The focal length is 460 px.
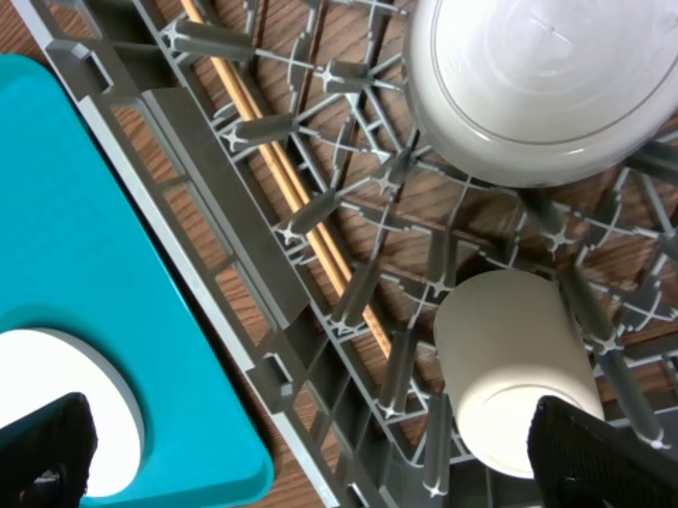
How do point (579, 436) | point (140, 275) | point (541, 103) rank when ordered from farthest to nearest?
point (140, 275), point (541, 103), point (579, 436)

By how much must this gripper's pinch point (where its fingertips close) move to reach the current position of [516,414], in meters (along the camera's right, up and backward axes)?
(0.078, -0.030, -0.095)

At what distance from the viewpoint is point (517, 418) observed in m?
0.190

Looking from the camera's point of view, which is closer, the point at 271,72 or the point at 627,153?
the point at 627,153

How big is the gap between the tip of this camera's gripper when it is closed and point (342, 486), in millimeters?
201

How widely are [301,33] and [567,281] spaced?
0.204 metres

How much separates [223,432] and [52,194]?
9.77 inches

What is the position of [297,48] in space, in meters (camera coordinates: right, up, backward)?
(-0.024, 0.119, -0.264)

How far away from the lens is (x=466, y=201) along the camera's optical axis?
27.8cm

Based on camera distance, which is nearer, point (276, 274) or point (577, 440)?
point (577, 440)

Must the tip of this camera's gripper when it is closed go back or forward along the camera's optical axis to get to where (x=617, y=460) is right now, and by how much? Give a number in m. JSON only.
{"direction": "back", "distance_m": 0.023}

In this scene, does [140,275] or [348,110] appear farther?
[140,275]

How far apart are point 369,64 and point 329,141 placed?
49 millimetres

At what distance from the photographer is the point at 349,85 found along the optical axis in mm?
240

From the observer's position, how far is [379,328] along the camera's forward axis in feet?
0.969

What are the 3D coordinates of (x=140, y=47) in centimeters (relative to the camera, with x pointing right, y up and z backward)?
(-11.6, 12.1, -25.8)

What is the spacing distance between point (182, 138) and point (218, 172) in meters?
0.030

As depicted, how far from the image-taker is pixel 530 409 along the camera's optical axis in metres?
0.187

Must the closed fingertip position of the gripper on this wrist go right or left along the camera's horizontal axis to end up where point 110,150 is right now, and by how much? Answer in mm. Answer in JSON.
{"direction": "left", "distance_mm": 105}

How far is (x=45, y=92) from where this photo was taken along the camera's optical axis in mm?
329

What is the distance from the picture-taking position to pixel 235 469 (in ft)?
1.334

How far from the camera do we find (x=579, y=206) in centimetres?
26.1

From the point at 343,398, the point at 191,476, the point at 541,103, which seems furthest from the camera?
the point at 191,476

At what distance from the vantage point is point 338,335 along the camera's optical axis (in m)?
0.318

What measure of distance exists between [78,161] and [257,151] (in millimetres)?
154

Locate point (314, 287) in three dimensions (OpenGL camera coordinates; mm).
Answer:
(-18, -23, -318)

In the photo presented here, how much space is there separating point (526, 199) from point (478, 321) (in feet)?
0.271
